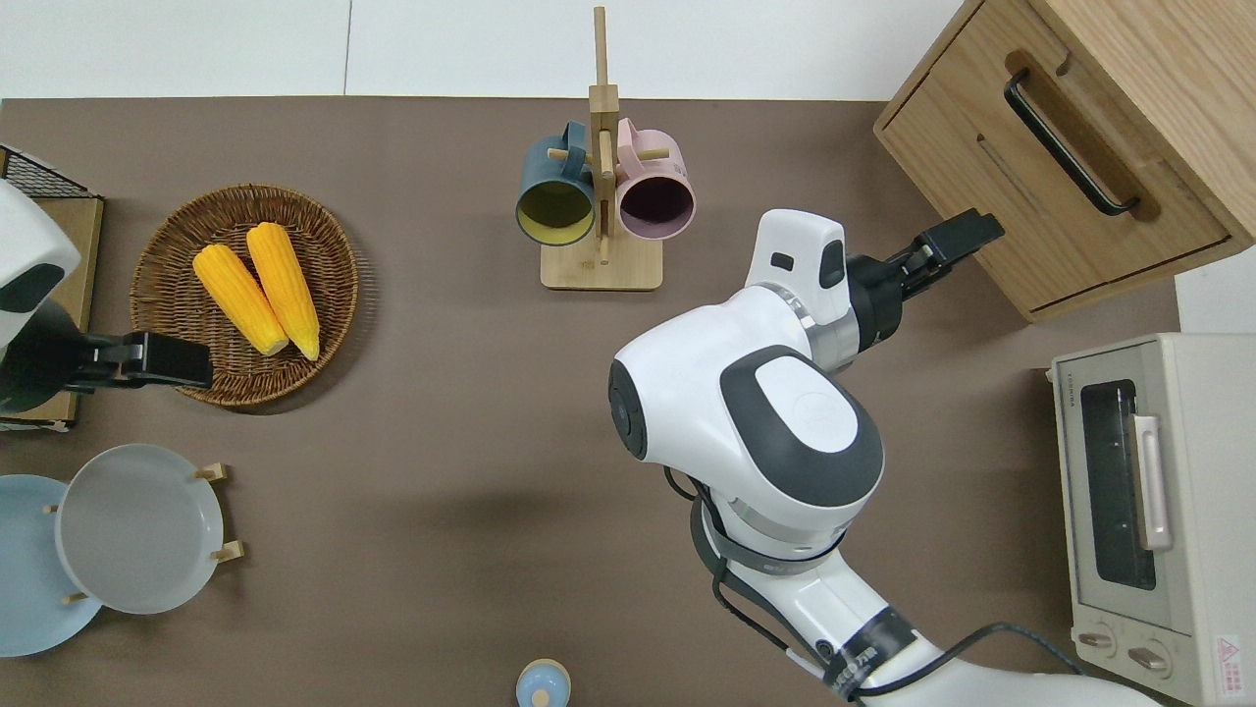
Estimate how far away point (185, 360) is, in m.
0.482
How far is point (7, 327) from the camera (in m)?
0.357
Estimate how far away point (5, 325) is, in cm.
35.5
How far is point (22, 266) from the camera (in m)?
0.347
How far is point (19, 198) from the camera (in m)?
0.362
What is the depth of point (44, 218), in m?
0.363
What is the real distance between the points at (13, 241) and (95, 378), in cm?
12.9
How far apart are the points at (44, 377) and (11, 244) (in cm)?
9.1
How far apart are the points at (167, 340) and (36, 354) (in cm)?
7.1
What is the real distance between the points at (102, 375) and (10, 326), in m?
0.102
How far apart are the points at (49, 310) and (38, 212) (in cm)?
7.1
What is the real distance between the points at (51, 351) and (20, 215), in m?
0.086
